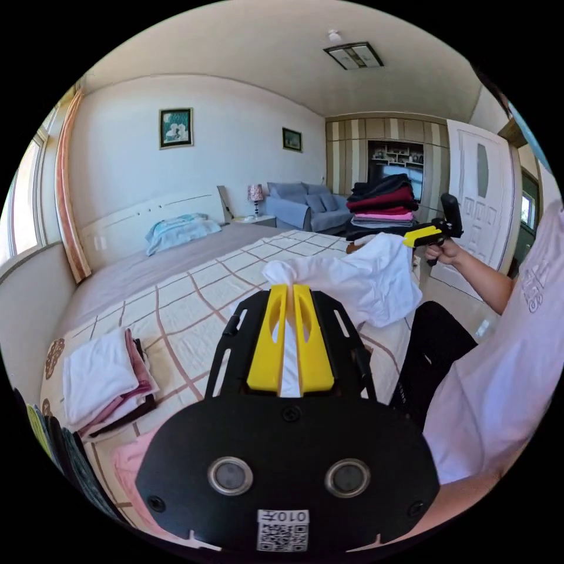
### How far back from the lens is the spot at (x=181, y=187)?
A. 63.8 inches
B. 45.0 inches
A

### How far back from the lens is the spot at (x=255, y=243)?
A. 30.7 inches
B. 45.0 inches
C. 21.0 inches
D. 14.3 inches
B

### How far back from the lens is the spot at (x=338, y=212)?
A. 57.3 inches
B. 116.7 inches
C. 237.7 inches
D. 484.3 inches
B

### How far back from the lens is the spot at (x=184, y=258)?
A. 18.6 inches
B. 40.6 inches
B

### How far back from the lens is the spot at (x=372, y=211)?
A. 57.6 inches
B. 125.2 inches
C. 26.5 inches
C

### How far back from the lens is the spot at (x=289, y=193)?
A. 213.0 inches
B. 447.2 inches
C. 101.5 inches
C

